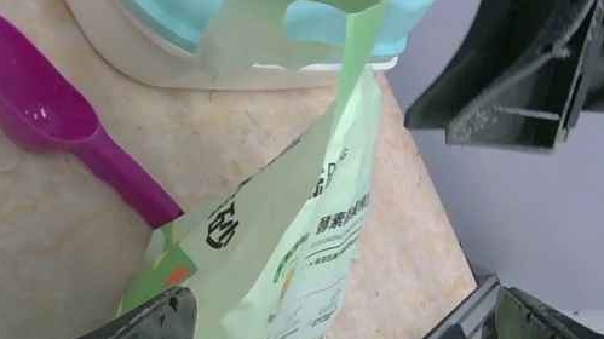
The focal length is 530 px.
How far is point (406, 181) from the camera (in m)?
0.823
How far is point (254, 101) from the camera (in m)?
0.604
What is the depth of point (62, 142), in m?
0.363
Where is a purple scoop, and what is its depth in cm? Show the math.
Position in the image: (28, 98)
Opposite edges: (15, 142), (72, 86)
Span in the image = √((72 - 15)² + (142 - 86)²) = 80 px
Actual span ≈ 5.9 cm
Depth = focal length × actual span / span in the image = 530 × 5.9 / 80 = 39.1 cm
